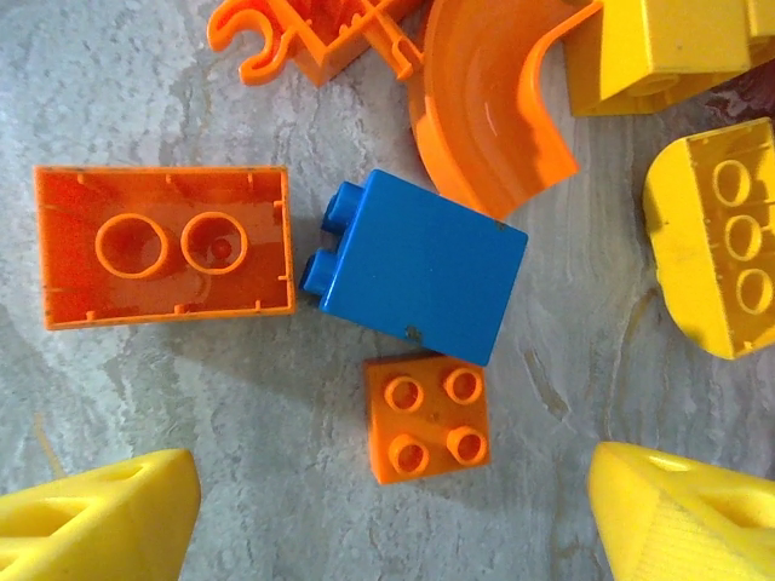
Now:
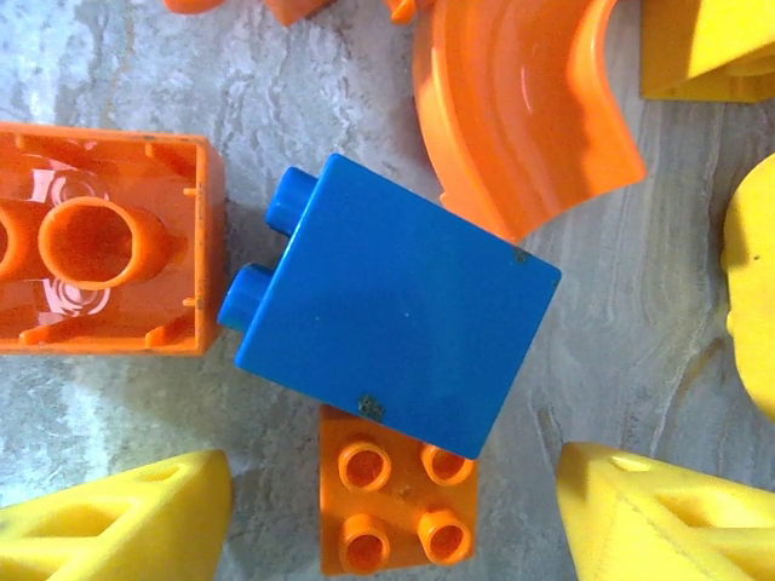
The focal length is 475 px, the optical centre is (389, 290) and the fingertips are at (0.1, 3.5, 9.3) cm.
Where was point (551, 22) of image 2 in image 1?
[502, 70]
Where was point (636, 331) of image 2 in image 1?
[590, 287]
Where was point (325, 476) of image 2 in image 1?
[376, 404]
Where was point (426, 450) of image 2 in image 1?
[448, 380]
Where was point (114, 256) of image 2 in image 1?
[225, 253]
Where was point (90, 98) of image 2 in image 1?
[183, 148]
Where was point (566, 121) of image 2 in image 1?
[520, 137]
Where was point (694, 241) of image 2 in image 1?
[624, 216]
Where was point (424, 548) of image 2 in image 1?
[453, 455]
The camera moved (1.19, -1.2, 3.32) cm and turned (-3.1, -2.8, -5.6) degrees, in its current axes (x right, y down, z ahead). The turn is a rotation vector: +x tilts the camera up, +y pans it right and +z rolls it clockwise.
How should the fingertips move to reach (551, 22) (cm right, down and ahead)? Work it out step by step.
In image 1: (502, 70)
Lens distortion: small
Without the rotation = (502, 70) rotated by (3.1, 2.8, 5.6) degrees = (553, 48)
Disparity in y = 48 - 22 = 26 px
Pixels from centre = 48 - 290 = -242 px
Depth = (focal length · move down - pixels from centre · move ahead) / disparity = (475 · (-1.2) - (-242) · 3.32) / 26 = (-570 - (-803.44)) / 26 = 233.44 / 26 = 9.0 cm
Right of the camera = (x - centre x) · depth / focal length = (551 - 389) · 9.0 / 475 = 3.1 cm
Down from the camera = (y - centre y) · depth / focal length = (22 - 290) · 9.0 / 475 = -5.1 cm
From the fingertips = (right, down, depth) - fingertips = (3.1, -5.1, 9.0) - (0.1, 3.5, 9.3) = (3.0, -8.6, -0.3) cm
Would closing now pinch that exact spot? no
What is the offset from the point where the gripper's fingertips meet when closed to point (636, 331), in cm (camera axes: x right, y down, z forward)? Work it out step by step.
In image 1: (590, 287)
Lens distortion: small
Without the rotation = (590, 287) rotated by (3.1, 2.8, 5.6) degrees = (619, 282)
Disparity in y = 282 - 331 = -49 px
Pixels from centre = 282 - 290 = -8 px
Depth = (focal length · move down - pixels from centre · move ahead) / disparity = (475 · (-1.2) - (-8) · 3.32) / (-49) = (-570 - (-26.56)) / (-49) = -543.44 / (-49) = 11.1 cm
Right of the camera = (x - centre x) · depth / focal length = (636 - 389) · 11.1 / 475 = 5.8 cm
Down from the camera = (y - centre y) · depth / focal length = (331 - 290) · 11.1 / 475 = 1.0 cm
From the fingertips = (right, down, depth) - fingertips = (5.8, 1.0, 11.1) - (0.1, 3.5, 9.3) = (5.7, -2.5, 1.8) cm
Would closing now pinch that exact spot? no
